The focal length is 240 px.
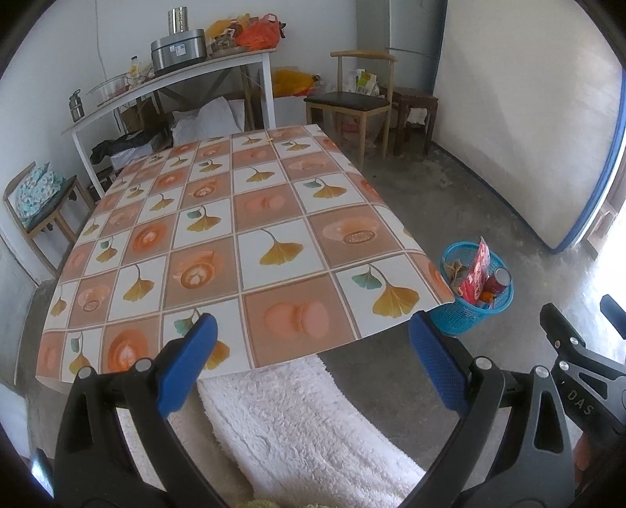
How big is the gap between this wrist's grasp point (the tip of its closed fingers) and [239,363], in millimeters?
111

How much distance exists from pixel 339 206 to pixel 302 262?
0.11 metres

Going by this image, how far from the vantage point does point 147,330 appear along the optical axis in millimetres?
207

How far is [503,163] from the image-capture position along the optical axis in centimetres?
106.9

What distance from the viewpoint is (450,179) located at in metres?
1.31

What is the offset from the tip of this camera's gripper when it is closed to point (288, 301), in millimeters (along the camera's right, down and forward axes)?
(-24, 18, 102)

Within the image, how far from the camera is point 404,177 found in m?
1.31

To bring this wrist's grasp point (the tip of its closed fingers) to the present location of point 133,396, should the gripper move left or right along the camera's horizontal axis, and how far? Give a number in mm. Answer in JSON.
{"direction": "left", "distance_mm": 54}

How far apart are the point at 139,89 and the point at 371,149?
1.49m

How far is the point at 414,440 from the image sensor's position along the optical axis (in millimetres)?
447

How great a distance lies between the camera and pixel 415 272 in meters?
0.25

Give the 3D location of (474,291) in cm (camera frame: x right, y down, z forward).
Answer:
(43.0, 11.6, 53.1)

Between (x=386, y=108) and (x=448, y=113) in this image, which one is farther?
(x=448, y=113)

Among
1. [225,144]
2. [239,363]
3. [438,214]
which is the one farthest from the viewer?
[438,214]

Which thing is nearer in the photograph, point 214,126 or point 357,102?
point 357,102

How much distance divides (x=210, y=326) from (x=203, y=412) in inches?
6.55

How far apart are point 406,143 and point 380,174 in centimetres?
61.0

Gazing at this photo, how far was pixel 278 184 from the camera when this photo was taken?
1.280 ft

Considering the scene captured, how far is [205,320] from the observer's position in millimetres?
98

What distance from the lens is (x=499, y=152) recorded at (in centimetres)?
107.3

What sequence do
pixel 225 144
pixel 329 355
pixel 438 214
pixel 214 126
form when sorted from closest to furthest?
1. pixel 225 144
2. pixel 329 355
3. pixel 438 214
4. pixel 214 126

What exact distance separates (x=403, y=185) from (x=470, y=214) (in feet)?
1.36

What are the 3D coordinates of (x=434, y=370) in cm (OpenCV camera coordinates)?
(4.8, 4.8, 7.7)

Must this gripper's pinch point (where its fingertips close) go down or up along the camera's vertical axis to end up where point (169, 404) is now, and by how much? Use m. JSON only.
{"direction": "down", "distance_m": 0.017}

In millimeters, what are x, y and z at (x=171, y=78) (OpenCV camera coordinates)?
(-626, -744, 716)

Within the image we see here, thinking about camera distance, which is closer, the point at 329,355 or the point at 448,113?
the point at 329,355

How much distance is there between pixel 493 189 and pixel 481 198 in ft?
0.60
